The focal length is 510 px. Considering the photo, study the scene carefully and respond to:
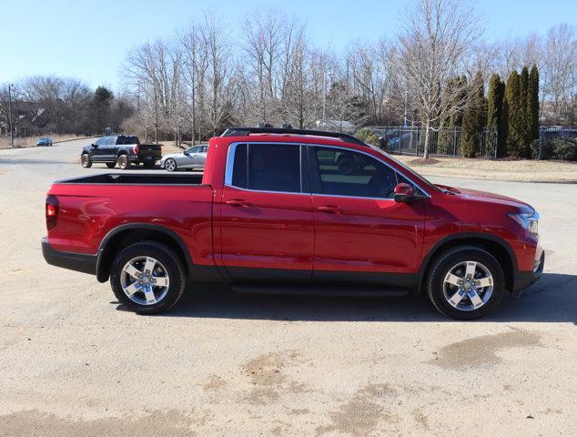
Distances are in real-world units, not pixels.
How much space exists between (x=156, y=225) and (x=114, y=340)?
1.12 meters

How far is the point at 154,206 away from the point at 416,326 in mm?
2780

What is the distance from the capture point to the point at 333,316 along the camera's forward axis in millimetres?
5207

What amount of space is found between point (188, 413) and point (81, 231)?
2.49m

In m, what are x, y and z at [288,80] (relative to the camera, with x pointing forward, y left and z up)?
(32.44, -0.03, 8.71)

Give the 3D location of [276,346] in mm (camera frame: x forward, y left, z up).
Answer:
(4465, 107, -1112)

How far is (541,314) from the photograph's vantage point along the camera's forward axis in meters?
5.33

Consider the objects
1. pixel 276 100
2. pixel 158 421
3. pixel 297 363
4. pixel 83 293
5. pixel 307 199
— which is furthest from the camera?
pixel 276 100

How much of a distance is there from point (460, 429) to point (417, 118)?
50.5m

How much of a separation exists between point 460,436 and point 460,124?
35.0 metres

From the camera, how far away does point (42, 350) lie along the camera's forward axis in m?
4.35

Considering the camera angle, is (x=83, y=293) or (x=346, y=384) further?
(x=83, y=293)

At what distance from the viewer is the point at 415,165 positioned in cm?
2986

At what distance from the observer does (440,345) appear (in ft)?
14.8

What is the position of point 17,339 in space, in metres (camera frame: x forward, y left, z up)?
(4.58, 2.41, -1.08)

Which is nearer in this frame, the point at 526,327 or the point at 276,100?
the point at 526,327

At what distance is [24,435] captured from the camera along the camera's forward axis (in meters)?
3.14

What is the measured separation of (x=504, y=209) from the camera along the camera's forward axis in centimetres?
502

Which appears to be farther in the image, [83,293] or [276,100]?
[276,100]

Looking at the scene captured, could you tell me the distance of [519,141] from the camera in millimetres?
30688

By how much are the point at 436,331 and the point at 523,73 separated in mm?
30447

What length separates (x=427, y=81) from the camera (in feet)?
100

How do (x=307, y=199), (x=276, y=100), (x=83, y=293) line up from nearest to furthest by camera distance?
(x=307, y=199) < (x=83, y=293) < (x=276, y=100)
